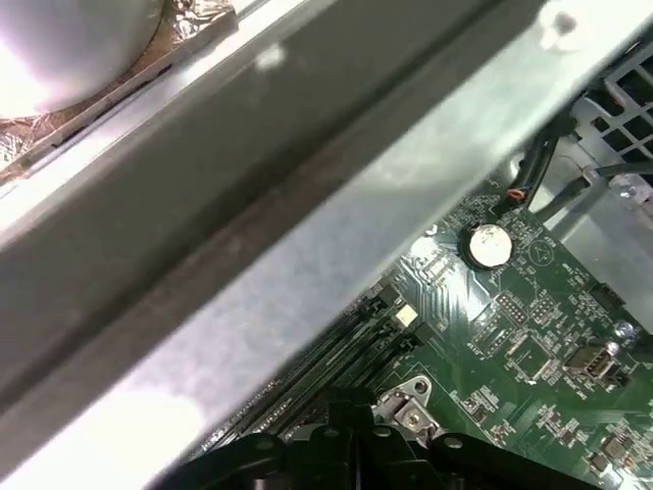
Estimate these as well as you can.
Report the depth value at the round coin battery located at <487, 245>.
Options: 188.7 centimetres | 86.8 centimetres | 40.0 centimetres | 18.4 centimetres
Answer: 18.4 centimetres
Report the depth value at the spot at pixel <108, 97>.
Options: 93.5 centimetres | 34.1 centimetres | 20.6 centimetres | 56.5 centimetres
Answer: 20.6 centimetres
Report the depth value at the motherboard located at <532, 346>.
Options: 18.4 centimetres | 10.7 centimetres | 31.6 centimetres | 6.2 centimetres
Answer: 18.4 centimetres
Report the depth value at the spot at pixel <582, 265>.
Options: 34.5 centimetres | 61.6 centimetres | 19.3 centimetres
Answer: 19.3 centimetres
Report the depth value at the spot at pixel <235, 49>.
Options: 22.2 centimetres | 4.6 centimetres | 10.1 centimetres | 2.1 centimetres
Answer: 22.2 centimetres
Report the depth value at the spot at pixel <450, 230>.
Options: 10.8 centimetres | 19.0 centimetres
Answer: 19.0 centimetres
